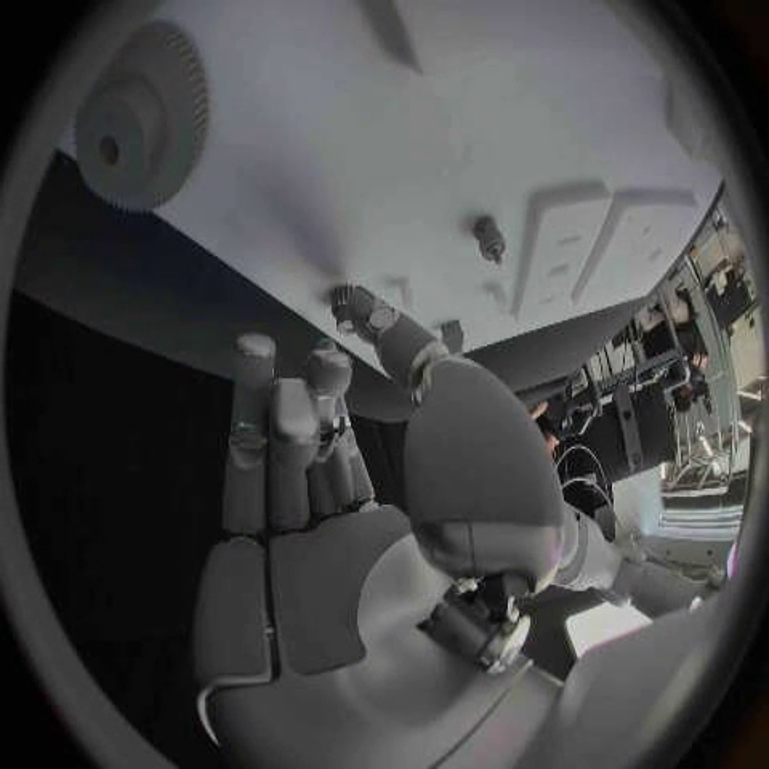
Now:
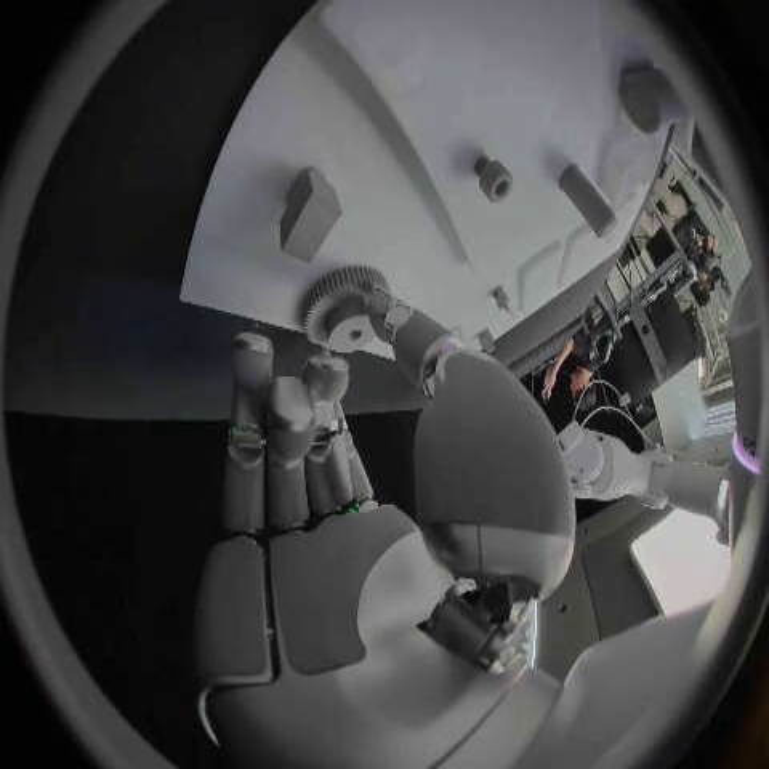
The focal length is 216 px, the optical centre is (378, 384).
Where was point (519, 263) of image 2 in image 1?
[534, 181]
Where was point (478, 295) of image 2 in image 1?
[443, 212]
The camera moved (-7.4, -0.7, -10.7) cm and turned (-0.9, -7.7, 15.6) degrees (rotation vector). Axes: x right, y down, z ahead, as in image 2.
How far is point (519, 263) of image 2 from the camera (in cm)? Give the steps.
Match in image 1: (534, 181)
Lens distortion: too large to triangulate
Estimated depth ~ 16.8 cm
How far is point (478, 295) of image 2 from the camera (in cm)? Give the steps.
Match in image 1: (443, 212)
Lens distortion: too large to triangulate
Estimated depth ~ 19.3 cm
